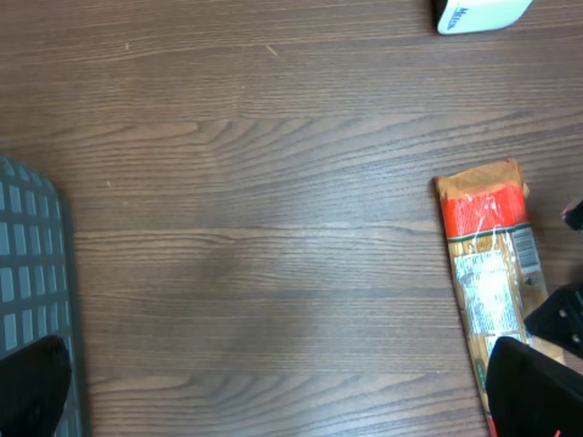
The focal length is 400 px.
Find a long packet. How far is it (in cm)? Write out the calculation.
Position in the image: (502, 291)
Opposite edges: (458, 306), (546, 288)
Span in the image = sqrt((546 - 458)**2 + (306 - 288)**2) = 90 px
Actual span ~ 8.8 cm
Distance = focal length * actual span / span in the image = 400 * 8.8 / 90 = 39.1 cm
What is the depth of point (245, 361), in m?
0.432
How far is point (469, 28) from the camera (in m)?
0.435
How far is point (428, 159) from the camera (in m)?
0.437
